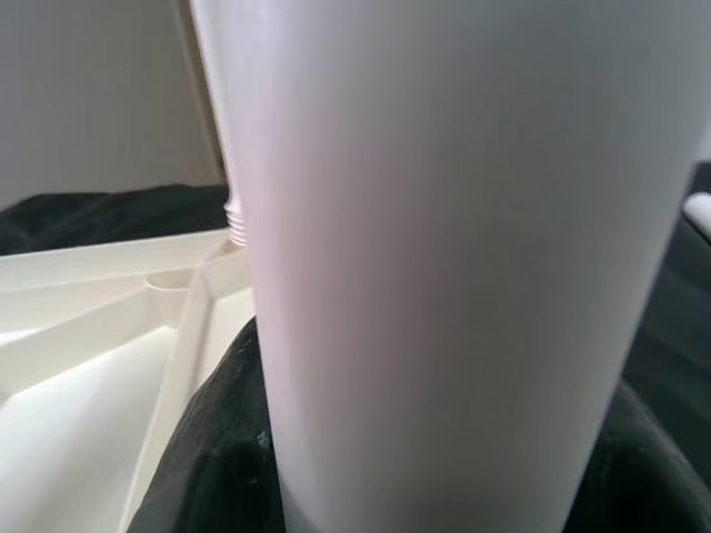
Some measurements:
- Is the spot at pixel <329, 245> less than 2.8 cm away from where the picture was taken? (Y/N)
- N
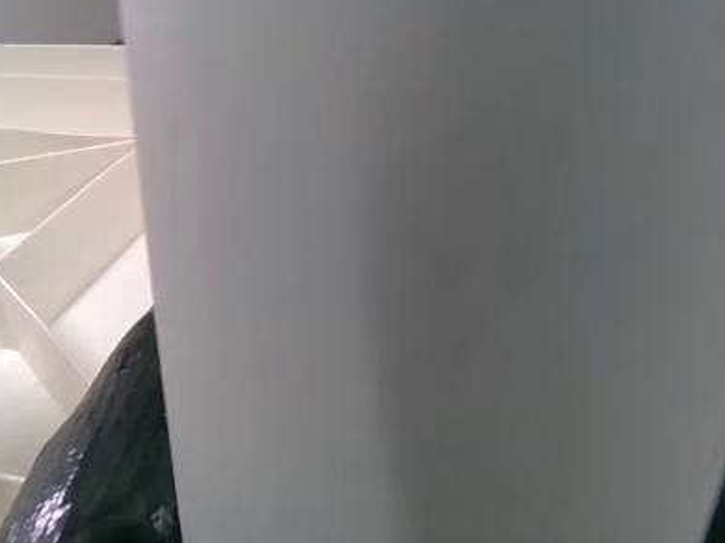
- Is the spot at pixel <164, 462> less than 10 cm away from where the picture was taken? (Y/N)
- Y
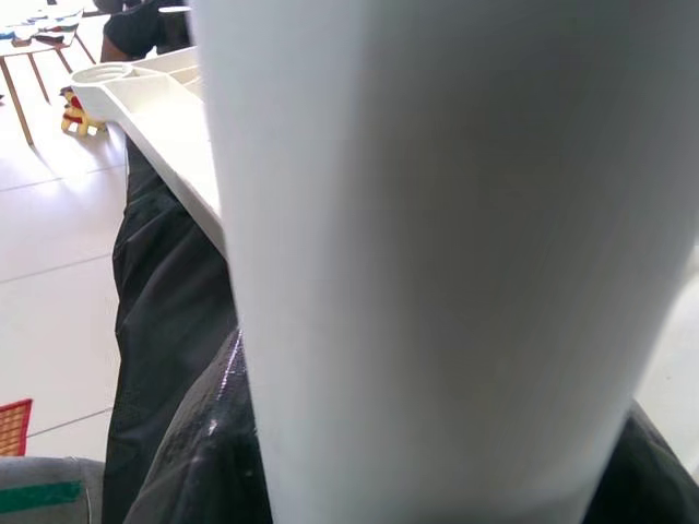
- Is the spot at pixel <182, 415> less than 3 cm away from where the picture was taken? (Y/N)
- N
